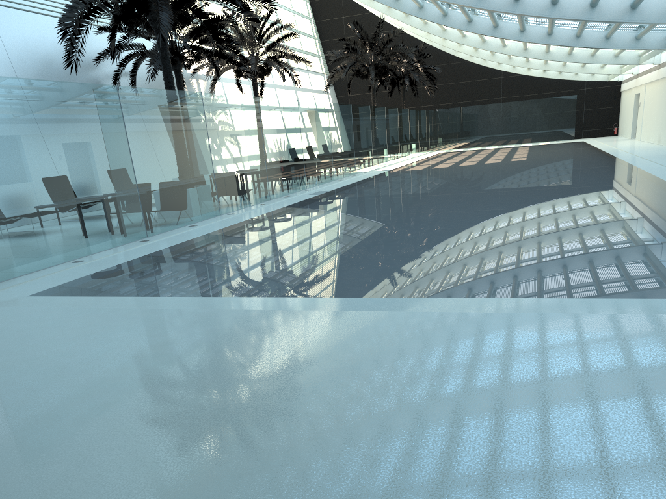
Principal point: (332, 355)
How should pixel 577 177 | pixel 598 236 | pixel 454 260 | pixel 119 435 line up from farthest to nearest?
pixel 577 177, pixel 598 236, pixel 454 260, pixel 119 435

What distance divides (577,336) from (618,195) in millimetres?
8354

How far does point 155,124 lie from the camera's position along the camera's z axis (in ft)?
35.8

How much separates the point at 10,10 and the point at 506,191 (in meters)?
14.7

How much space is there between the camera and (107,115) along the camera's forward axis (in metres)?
9.70

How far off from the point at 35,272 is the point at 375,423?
719 cm

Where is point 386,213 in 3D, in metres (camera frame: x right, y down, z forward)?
(1.08, -2.86, 11.44)

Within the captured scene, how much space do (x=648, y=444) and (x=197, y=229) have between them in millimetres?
10204

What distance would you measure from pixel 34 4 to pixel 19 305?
15109mm

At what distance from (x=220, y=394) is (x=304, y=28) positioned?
40.2 meters

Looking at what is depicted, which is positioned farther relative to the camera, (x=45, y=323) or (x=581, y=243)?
(x=581, y=243)

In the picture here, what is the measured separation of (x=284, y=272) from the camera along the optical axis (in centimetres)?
708

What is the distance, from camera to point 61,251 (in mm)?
8850

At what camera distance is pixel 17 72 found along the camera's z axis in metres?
15.8

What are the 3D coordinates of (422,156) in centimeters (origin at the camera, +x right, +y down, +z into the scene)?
(538, -1197, 3413)

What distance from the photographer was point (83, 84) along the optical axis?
30.0 feet

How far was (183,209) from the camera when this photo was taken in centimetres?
1190

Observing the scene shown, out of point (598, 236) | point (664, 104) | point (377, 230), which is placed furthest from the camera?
point (664, 104)

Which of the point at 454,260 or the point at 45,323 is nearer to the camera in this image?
the point at 45,323

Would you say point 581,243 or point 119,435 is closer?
point 119,435

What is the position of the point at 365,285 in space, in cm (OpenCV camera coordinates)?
(35, -75, 611)

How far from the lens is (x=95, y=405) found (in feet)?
11.9

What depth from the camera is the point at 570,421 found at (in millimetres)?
2924
